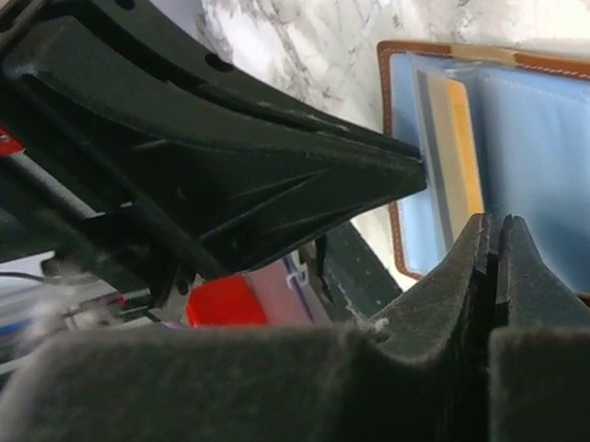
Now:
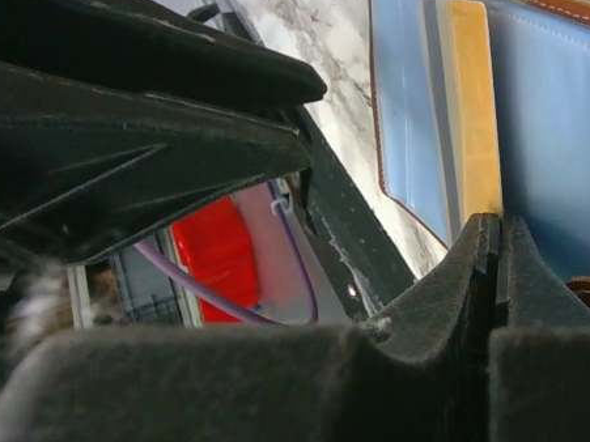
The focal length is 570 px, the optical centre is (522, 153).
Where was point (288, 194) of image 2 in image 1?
[303, 267]
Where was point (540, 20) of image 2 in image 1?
[522, 78]
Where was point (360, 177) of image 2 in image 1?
[374, 240]
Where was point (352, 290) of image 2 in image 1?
hidden
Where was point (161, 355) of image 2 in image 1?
on the gripper
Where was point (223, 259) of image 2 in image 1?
hidden
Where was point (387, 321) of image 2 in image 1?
on the gripper
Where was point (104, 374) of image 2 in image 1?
on the gripper
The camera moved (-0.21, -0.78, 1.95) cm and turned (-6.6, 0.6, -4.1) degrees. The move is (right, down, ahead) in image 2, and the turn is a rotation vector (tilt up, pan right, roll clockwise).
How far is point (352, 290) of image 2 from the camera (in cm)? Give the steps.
In image 1: hidden, so can't triangulate
Depth by eye: about 35.1 cm
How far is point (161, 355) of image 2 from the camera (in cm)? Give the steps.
In image 1: it moves with the camera, so can't triangulate
Depth by eye: about 3.3 cm
